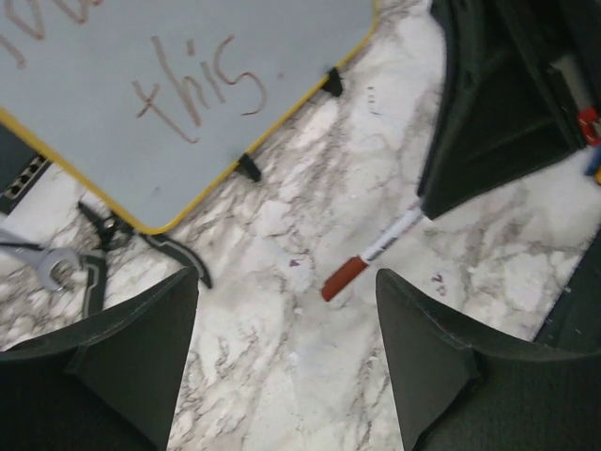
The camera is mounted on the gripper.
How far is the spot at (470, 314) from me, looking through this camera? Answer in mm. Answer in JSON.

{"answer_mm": 330}

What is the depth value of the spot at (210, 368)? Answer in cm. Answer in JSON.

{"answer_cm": 32.7}

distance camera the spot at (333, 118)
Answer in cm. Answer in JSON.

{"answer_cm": 41.2}

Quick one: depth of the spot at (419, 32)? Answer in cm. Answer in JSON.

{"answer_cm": 45.0}

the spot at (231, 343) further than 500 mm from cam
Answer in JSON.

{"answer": false}

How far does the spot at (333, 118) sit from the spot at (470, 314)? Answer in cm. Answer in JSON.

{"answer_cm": 24.6}

